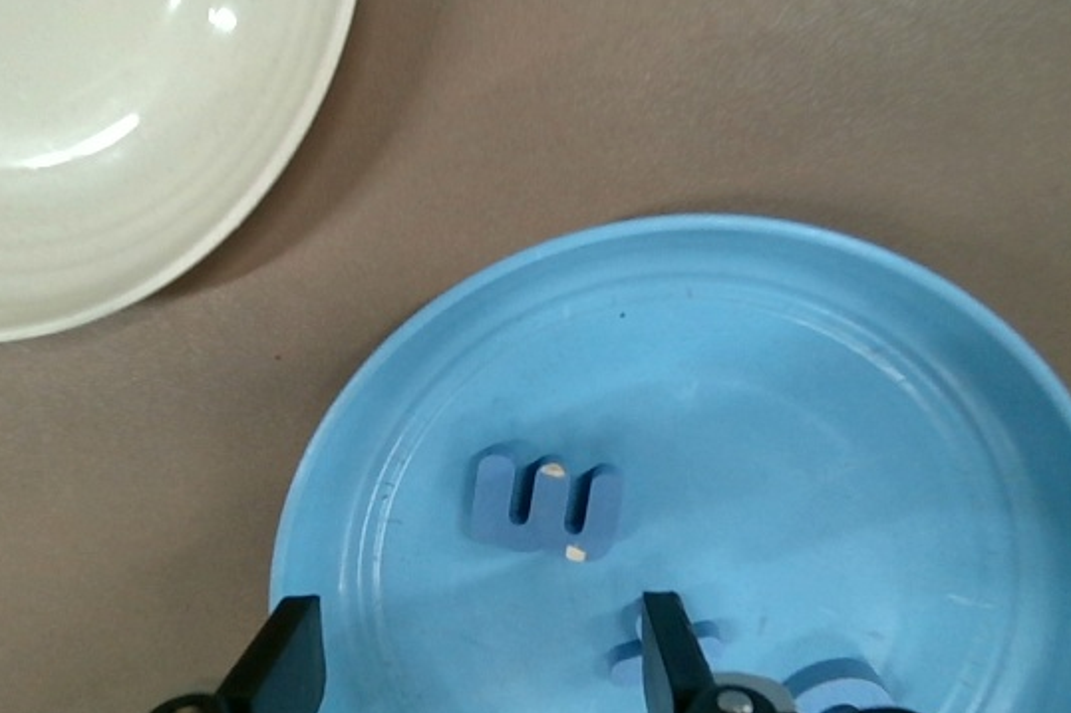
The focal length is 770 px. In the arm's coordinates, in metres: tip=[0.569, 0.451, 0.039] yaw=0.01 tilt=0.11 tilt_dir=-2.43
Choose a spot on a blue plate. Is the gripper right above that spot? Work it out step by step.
Blue plate: at (883, 402)
Going straight down, the gripper lands at: (498, 551)
Gap right in the picture ≈ 0.093 m
Gap up in the picture ≈ 0.040 m
Picture right, in the arm's axes = (cos(yaw), sin(yaw)) = (cos(0.01), sin(0.01)) = (1.000, 0.010)
Picture up, in the arm's axes = (-sin(yaw), cos(yaw)) = (-0.010, 1.000)
Move = gap right × picture right + gap up × picture up = 0.093 × (1.000, 0.010) + 0.040 × (-0.010, 1.000) = (0.093, 0.041) m
Target = tip + move = (0.569, 0.451) + (0.093, 0.041) = (0.662, 0.492) m
Length of the move = √(0.093² + 0.041²) = 0.102 m
Lined up (within 0.02 m)? 0.102 ≥ 0.02, so no
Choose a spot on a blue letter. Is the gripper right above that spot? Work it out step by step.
Blue letter: at (545, 501)
Going straight down, the gripper lands at: (498, 551)
Gap right in the picture ≈ 0.012 m
Gap up in the picture ≈ 0.015 m
Picture right, in the arm's axes = (cos(yaw), sin(yaw)) = (cos(0.01), sin(0.01)) = (1.000, 0.010)
Picture up, in the arm's axes = (-sin(yaw), cos(yaw)) = (-0.010, 1.000)
Move = gap right × picture right + gap up × picture up = 0.012 × (1.000, 0.010) + 0.015 × (-0.010, 1.000) = (0.012, 0.015) m
Target = tip + move = (0.569, 0.451) + (0.012, 0.015) = (0.581, 0.466) m
Length of the move = √(0.012² + 0.015²) = 0.019 m
Lined up (within 0.02 m)? 0.019 < 0.02, so yes
